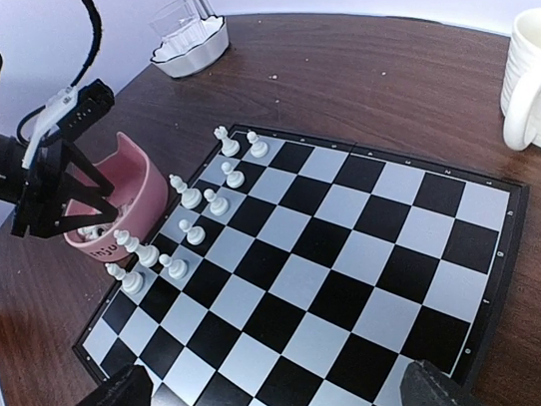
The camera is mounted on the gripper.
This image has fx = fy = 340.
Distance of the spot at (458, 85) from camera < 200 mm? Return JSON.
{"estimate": false}

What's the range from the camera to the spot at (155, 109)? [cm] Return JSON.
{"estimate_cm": 48.5}

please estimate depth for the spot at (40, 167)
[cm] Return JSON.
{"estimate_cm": 24.0}

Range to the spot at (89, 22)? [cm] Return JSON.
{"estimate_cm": 54.7}

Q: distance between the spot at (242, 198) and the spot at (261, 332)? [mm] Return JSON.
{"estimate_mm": 116}

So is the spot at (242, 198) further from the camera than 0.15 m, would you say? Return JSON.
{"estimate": true}

